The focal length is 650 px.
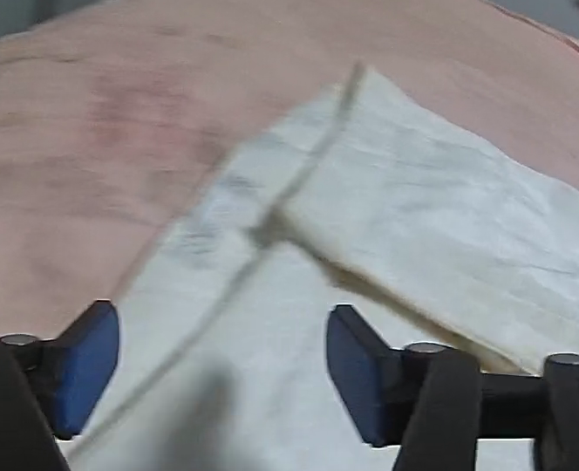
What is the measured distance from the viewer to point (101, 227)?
266 millimetres

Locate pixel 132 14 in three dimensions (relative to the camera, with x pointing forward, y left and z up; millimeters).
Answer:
(400, 103, 145)

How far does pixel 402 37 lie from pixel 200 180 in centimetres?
29.2

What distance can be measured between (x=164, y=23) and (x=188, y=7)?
3.3 cm

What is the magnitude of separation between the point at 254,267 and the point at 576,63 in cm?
55.5

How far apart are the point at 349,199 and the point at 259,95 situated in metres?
0.099

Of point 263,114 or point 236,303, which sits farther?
point 263,114

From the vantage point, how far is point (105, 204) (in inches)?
10.87

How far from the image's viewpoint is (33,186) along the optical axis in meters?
0.267

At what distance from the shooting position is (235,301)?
0.861 feet

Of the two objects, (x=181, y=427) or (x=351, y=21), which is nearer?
(x=181, y=427)

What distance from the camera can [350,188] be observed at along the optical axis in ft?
1.044

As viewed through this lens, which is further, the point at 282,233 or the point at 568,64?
the point at 568,64

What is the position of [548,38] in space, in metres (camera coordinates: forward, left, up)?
(0.695, -0.309, 0.223)

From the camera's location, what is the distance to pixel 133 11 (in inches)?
15.91

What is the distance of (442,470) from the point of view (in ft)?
0.239

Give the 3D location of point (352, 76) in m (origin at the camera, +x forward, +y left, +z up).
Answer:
(0.424, -0.043, 0.106)

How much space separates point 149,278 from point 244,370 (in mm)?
54

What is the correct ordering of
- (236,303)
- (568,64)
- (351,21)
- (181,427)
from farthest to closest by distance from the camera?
1. (568,64)
2. (351,21)
3. (236,303)
4. (181,427)

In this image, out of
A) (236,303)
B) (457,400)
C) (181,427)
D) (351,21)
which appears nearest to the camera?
(457,400)

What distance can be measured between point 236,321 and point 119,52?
0.192 metres

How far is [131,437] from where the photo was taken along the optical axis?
20.4 cm

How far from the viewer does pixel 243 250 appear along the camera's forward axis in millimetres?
284
